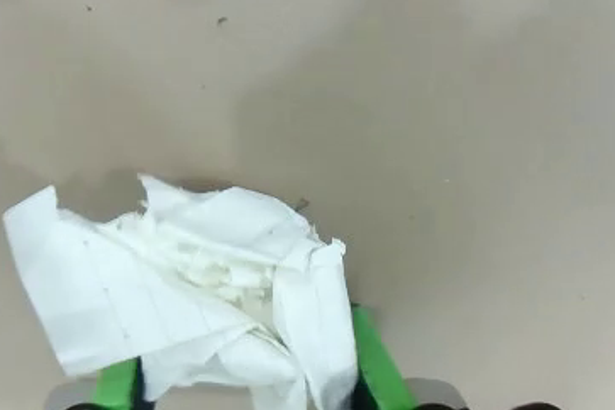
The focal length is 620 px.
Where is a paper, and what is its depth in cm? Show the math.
Location: (219, 288)
Edge pixels: (39, 192), (347, 408)
Apparent size = √((347 - 39)² + (408 - 192)²) = 376 px
True size ≈ 8.1 cm
Distance from the camera = focal length × true size / apparent size = 620 × 8.1 / 376 = 13.4 cm
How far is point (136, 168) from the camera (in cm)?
13.0
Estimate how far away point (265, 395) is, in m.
0.129
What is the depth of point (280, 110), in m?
0.123
